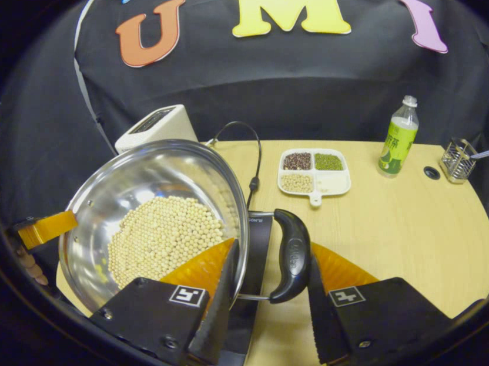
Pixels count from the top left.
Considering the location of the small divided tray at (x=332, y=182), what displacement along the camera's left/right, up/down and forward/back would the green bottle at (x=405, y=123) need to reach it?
13.9 centimeters to the left, 13.6 centimeters down and 9.2 centimeters forward
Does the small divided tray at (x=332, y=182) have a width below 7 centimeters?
No
